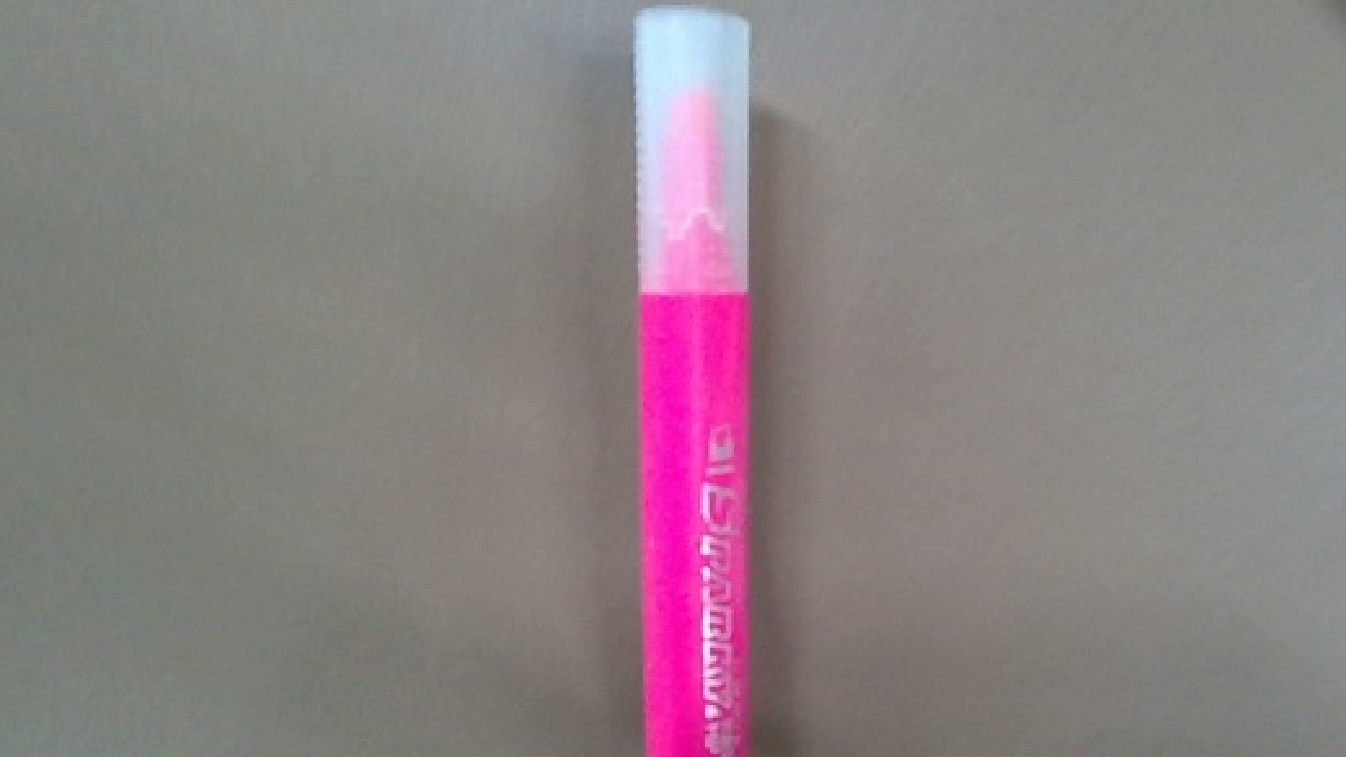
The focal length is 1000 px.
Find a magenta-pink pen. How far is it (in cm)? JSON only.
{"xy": [691, 50], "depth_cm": 12.5}
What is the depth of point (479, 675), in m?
0.168
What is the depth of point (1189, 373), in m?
0.151
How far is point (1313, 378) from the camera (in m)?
0.150
